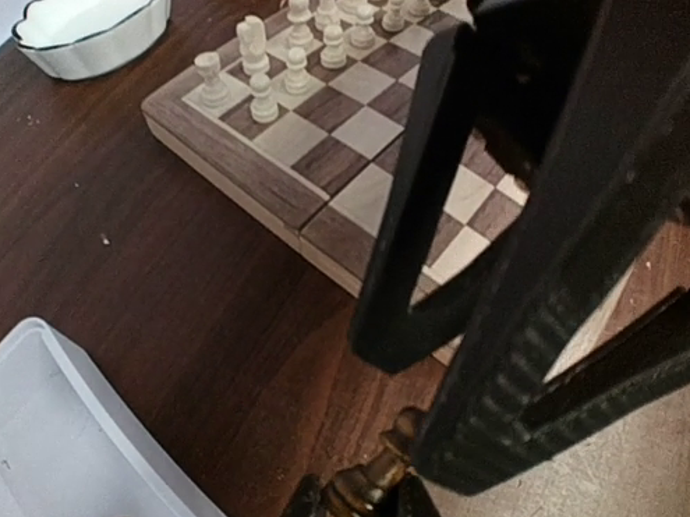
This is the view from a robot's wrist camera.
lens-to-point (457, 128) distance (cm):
9.9
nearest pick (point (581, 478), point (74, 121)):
point (581, 478)
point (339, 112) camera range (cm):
25.6
